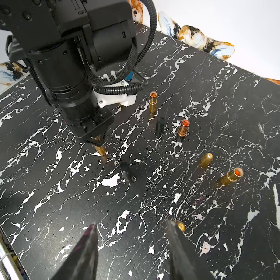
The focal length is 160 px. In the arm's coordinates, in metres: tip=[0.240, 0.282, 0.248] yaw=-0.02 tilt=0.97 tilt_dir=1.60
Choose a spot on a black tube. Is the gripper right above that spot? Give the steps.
Black tube: pixel (126, 171)
Going straight down, the gripper lands at: (143, 233)
Offset right in the image ≈ -0.029 m
Offset up in the image ≈ 0.094 m
Image right, in the arm's axes = (cos(yaw), sin(yaw)) = (cos(-0.02), sin(-0.02)) = (1.000, -0.020)
Image up, in the arm's axes = (-sin(yaw), cos(yaw)) = (0.020, 1.000)
Move = offset right · image right + offset up · image up = -0.029 · (1.000, -0.020) + 0.094 · (0.020, 1.000) = (-0.027, 0.095) m
New position = tip + move = (0.240, 0.282) + (-0.027, 0.095) = (0.213, 0.377) m
Distance to move = √((-0.027)² + 0.095²) = 0.099 m
Lined up (within 0.02 m)? 0.099 ≥ 0.02, so no
